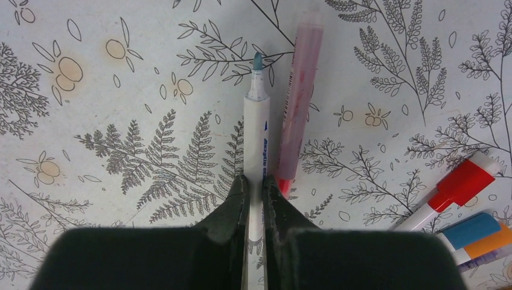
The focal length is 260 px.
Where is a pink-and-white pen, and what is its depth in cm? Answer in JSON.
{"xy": [310, 29], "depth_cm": 10.8}
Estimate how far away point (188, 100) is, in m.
0.128
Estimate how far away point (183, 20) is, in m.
0.112
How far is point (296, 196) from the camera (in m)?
0.158
